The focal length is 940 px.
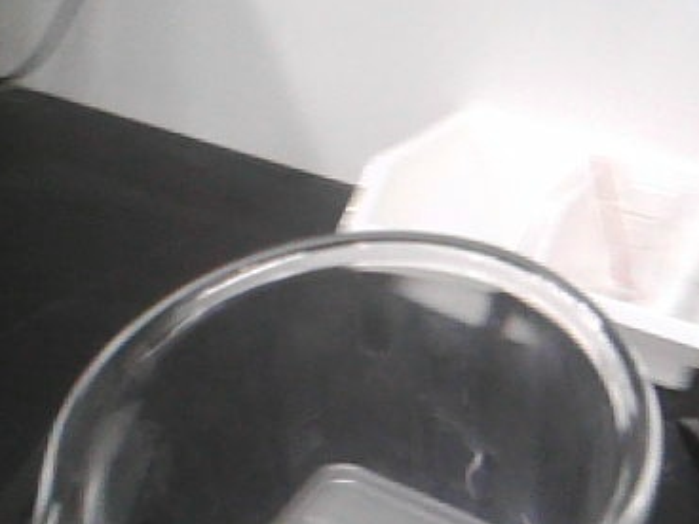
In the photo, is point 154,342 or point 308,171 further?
point 308,171

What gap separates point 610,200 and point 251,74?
1.470 ft

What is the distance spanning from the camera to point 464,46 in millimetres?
931

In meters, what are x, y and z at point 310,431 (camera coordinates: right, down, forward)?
(-0.005, 0.022, 0.123)

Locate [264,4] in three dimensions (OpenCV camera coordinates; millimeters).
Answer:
(-92, -283, 1027)

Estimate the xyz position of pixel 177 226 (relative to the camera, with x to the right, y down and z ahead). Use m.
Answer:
(-0.165, -0.034, 0.911)

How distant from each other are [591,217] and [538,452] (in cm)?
72.8

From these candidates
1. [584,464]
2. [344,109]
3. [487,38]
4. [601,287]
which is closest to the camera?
[584,464]

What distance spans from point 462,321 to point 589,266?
74.4 cm

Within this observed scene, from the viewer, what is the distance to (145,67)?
1144 mm

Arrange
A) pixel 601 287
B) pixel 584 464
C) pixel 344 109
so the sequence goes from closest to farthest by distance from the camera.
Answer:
pixel 584 464 < pixel 601 287 < pixel 344 109

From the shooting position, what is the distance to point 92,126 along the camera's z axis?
44.70 inches

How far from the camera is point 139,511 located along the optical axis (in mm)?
105

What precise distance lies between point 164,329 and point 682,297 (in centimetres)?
77.9

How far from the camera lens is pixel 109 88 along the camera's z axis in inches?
46.65

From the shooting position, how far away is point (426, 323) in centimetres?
12.2

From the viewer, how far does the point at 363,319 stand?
0.123 metres

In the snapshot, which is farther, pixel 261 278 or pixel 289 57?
pixel 289 57

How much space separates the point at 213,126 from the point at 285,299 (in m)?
1.029

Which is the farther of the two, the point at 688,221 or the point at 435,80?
the point at 435,80

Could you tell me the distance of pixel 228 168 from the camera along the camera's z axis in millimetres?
1061

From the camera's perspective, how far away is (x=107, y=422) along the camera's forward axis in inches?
4.17

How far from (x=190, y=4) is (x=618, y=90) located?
49.9 centimetres
